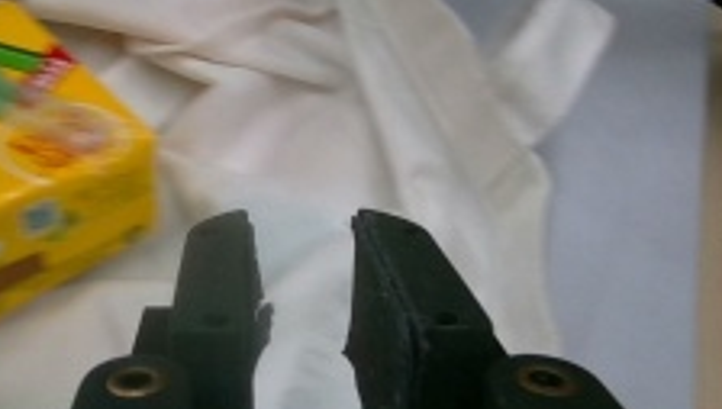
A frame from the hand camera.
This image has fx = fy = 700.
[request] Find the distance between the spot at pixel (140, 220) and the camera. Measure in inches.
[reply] 7.9
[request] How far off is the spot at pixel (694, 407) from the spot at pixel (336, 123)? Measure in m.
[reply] 0.151
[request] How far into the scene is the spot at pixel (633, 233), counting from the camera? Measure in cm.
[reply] 28.9
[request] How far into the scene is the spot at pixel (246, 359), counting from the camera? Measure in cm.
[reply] 7.7
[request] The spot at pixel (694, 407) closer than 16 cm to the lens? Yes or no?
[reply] no
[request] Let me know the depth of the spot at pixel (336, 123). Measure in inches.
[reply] 10.4
